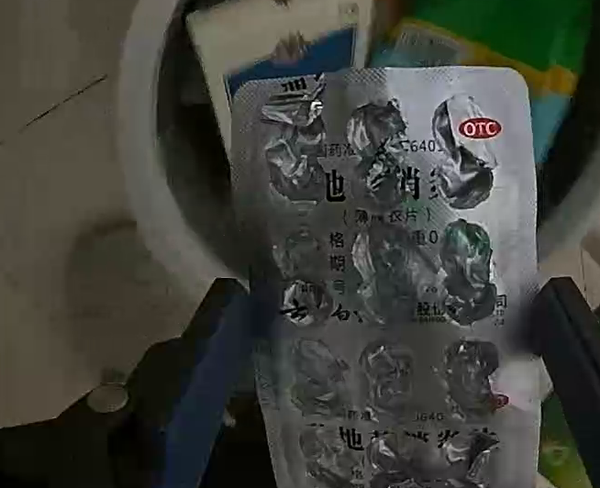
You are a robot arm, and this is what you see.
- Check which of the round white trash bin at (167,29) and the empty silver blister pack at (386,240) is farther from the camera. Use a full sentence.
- Seen from the camera, of the round white trash bin at (167,29) and the empty silver blister pack at (386,240) the further one is the round white trash bin.
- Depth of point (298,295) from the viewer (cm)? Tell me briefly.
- Point (298,295) sits 12.9 centimeters from the camera.
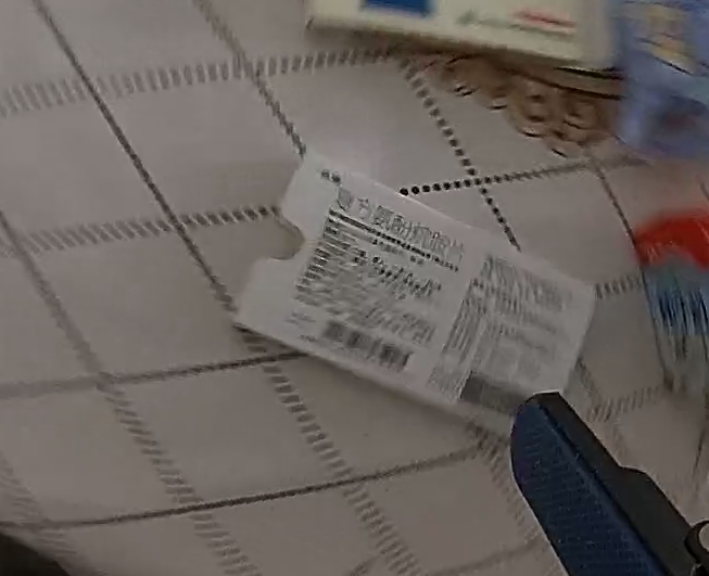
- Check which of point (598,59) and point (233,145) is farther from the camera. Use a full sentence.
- Seen from the camera, of point (598,59) and point (233,145) the further one is point (598,59).
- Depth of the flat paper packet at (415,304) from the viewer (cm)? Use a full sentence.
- The flat paper packet at (415,304) sits 23.8 centimeters from the camera.
